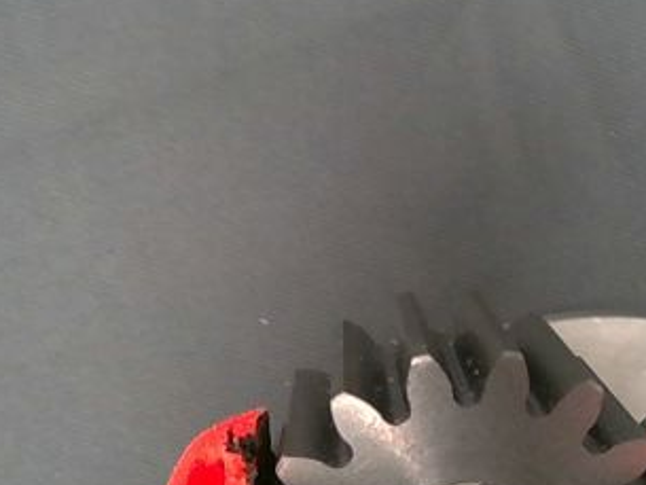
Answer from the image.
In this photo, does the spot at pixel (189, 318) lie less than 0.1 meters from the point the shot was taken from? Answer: No
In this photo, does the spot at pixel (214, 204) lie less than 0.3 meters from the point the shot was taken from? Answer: Yes
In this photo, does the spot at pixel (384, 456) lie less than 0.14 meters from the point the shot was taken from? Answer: Yes
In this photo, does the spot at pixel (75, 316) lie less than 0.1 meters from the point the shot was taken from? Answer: No
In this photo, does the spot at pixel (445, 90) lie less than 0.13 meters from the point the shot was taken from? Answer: No
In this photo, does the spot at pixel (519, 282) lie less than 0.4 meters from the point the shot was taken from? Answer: Yes
